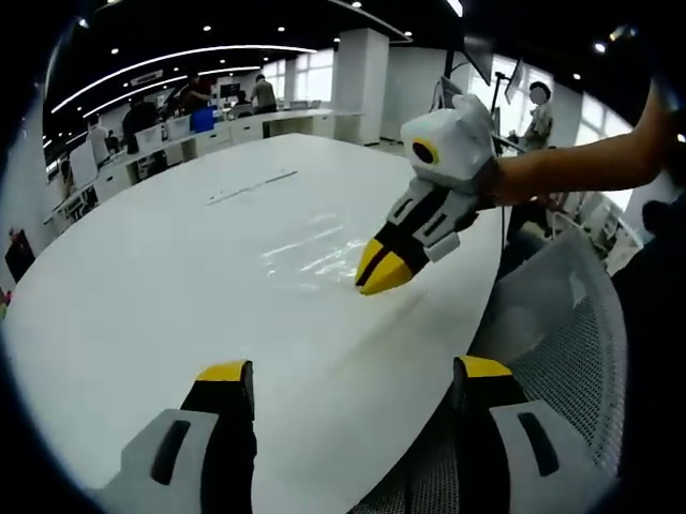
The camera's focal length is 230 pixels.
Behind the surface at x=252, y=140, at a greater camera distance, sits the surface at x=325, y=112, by 89.0 centimetres.
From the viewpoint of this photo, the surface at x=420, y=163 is 19.2 centimetres away.
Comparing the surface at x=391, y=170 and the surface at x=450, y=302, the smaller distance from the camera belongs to the surface at x=450, y=302.
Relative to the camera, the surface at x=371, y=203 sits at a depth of 49.3 centimetres.
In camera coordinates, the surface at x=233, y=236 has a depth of 37.0 centimetres.
